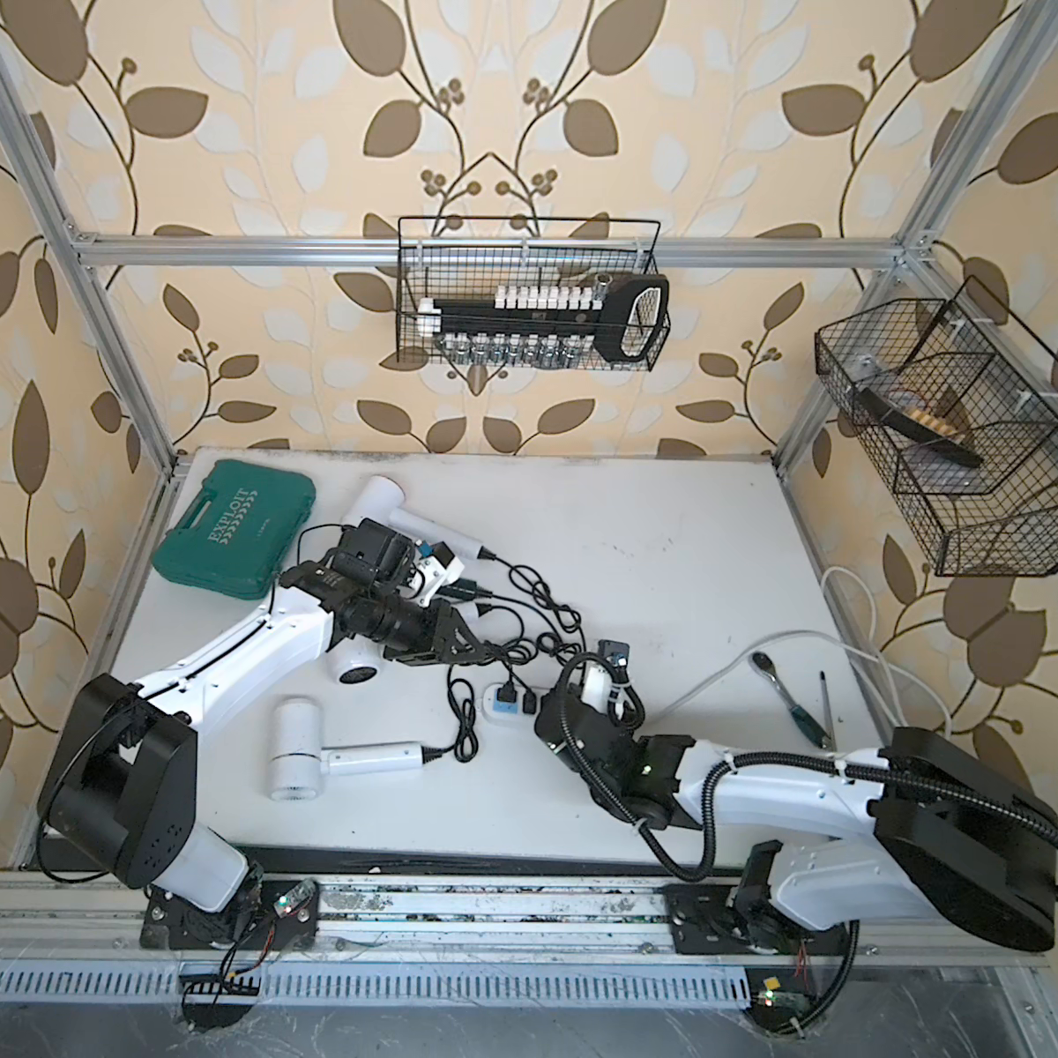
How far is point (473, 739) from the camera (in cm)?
88.2
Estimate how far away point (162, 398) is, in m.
1.176
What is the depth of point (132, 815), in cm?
43.7
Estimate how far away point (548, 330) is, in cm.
87.3
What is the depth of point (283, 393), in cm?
115.8
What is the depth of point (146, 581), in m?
1.074
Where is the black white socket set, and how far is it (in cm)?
(627, 319), 85.7 cm
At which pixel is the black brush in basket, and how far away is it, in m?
(933, 429), 0.762 m
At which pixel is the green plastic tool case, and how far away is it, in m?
(234, 532), 1.056 m
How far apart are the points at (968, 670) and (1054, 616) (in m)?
0.145
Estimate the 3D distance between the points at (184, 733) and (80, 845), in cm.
11.2
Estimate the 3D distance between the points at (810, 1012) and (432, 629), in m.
0.570
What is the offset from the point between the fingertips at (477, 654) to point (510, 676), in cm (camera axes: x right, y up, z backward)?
4.9, -4.2, -6.4
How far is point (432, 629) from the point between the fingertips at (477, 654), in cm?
10.8
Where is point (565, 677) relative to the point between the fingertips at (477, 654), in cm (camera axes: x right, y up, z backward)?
8.2, 0.3, 13.4
